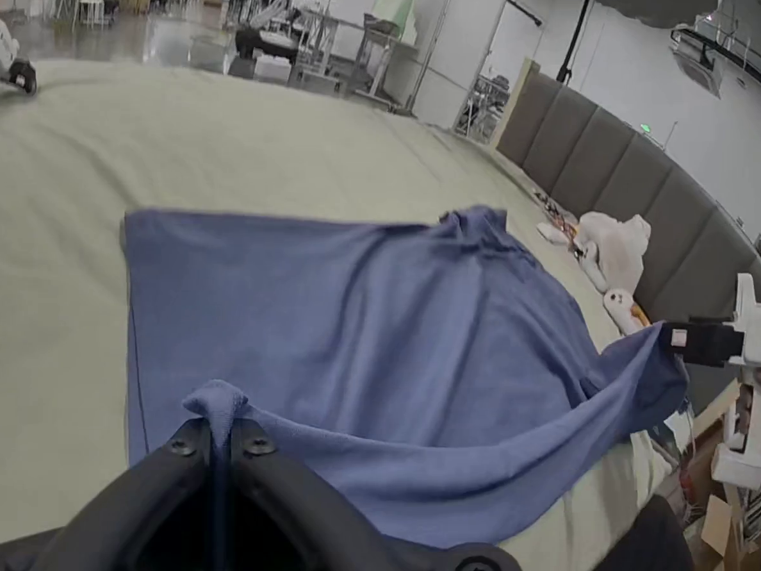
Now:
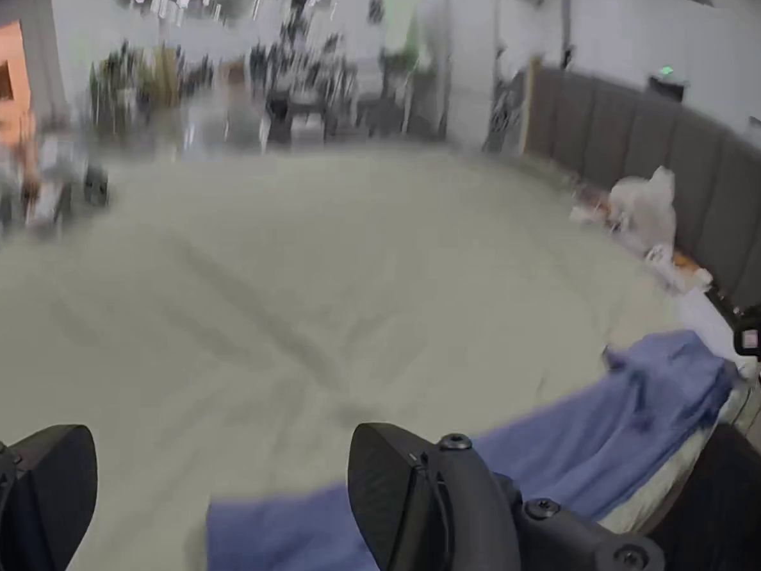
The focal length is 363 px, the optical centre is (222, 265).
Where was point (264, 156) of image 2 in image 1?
[218, 78]
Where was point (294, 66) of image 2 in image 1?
[273, 7]
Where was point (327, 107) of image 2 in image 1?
[297, 53]
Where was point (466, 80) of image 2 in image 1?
[445, 67]
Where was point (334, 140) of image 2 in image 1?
[298, 85]
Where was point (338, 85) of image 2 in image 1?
[314, 36]
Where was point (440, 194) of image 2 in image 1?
[403, 163]
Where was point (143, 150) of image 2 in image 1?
[98, 53]
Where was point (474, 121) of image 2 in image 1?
[443, 108]
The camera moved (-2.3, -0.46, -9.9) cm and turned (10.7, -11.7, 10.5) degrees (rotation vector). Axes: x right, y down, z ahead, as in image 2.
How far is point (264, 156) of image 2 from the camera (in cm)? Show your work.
In image 1: (218, 78)
Lens distortion: too large to triangulate
Estimated depth ≈ 108.8 cm
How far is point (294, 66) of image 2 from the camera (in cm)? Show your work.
In image 1: (273, 7)
Lens distortion: too large to triangulate
Estimated depth ≈ 371.5 cm
